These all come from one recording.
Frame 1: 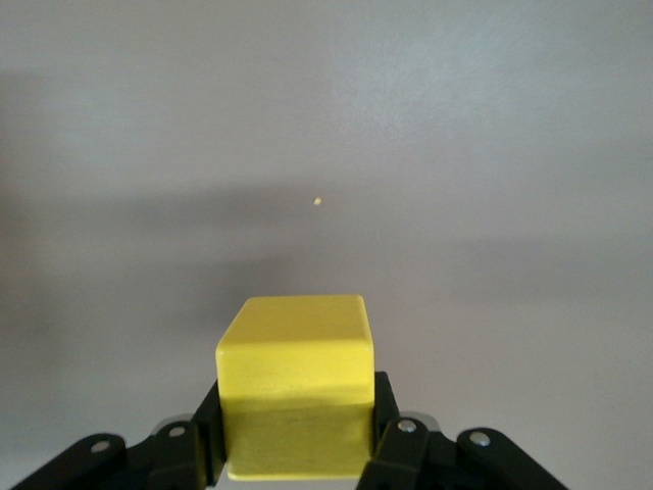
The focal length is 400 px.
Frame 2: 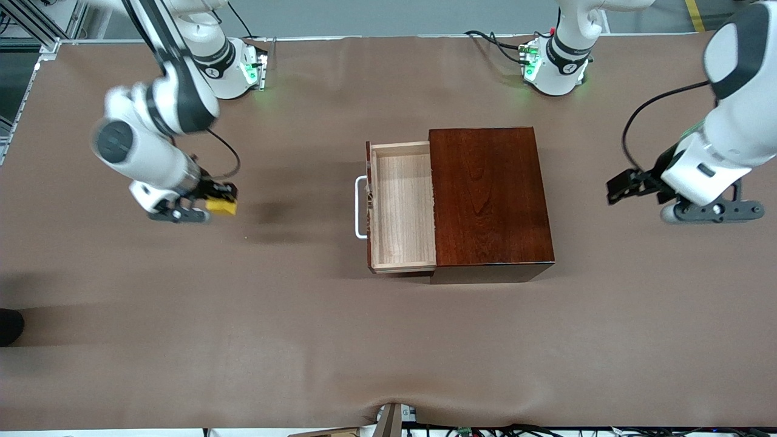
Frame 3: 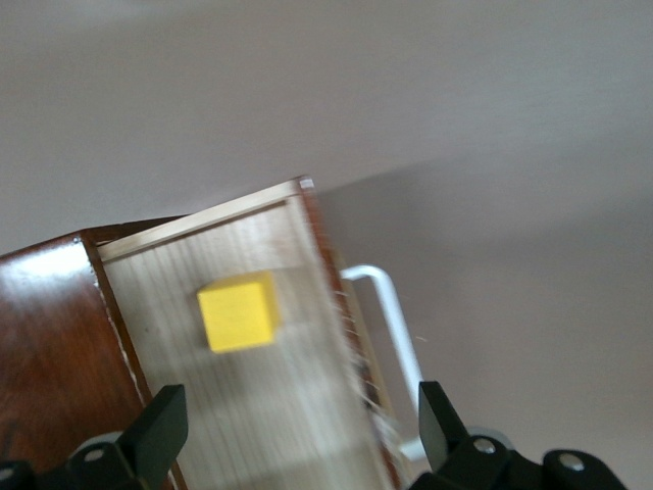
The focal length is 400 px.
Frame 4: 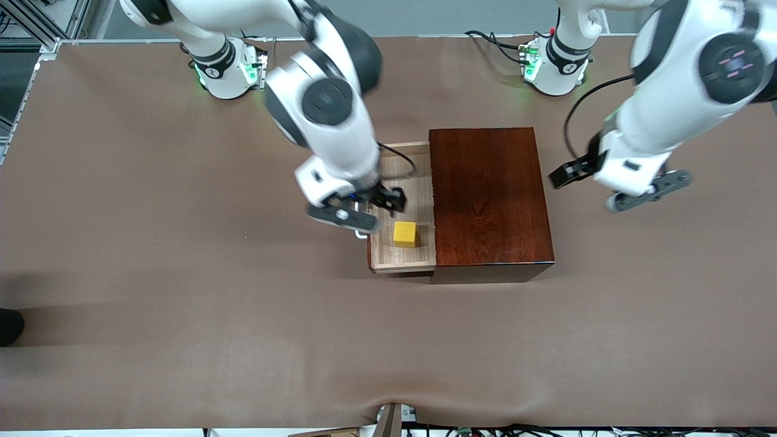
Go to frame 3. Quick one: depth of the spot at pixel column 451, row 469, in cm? 9.4 cm
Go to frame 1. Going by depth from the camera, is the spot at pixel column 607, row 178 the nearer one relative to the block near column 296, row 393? no
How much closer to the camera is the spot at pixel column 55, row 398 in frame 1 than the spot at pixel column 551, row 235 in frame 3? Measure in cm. 7.0 cm
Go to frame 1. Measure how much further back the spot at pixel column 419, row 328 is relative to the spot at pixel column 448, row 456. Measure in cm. 21.9 cm
